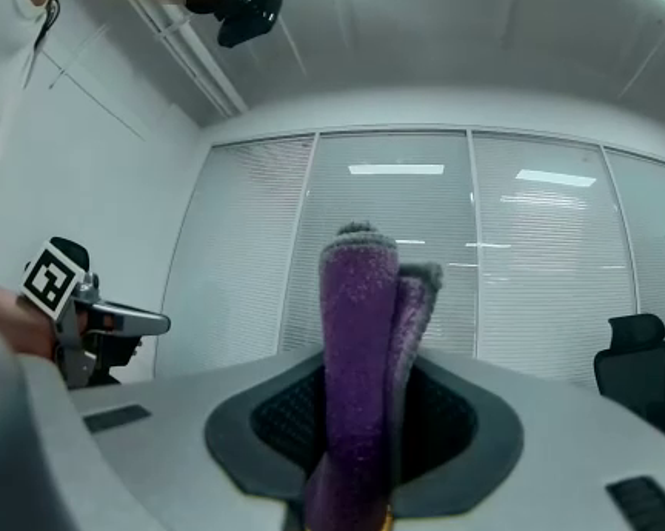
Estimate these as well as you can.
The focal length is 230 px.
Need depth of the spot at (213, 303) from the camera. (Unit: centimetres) Roughly 153.5 centimetres.
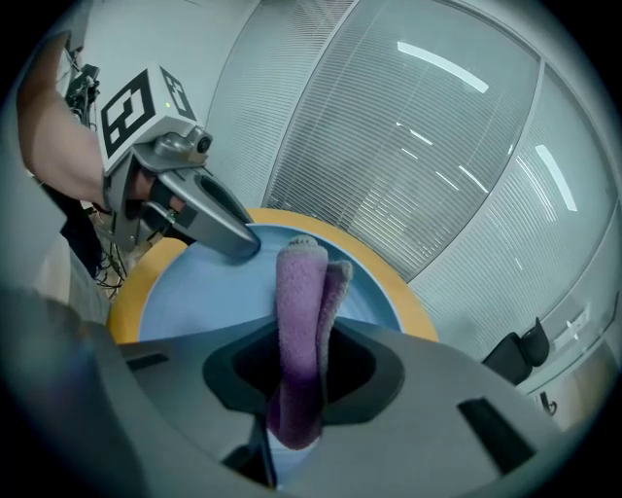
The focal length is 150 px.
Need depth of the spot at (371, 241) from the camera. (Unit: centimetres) Roughly 75.4 centimetres.
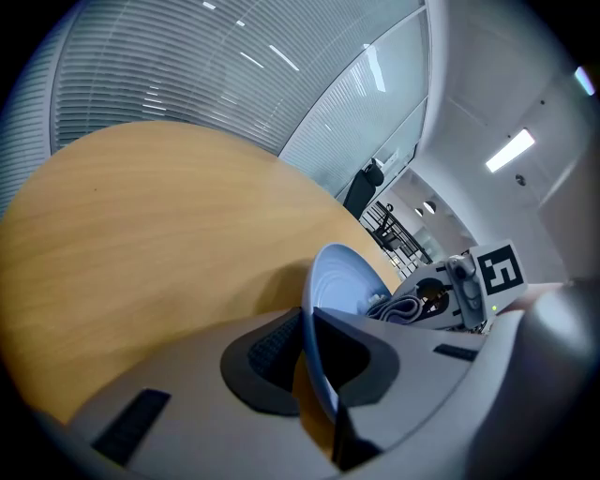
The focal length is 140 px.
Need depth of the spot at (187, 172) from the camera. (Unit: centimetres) Roughly 18.1 centimetres.
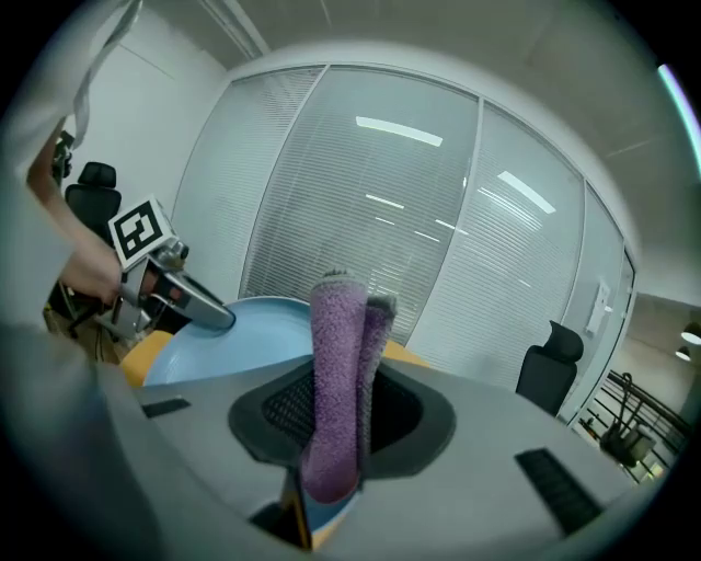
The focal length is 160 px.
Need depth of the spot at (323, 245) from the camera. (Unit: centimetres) Roughly 86.2 centimetres.
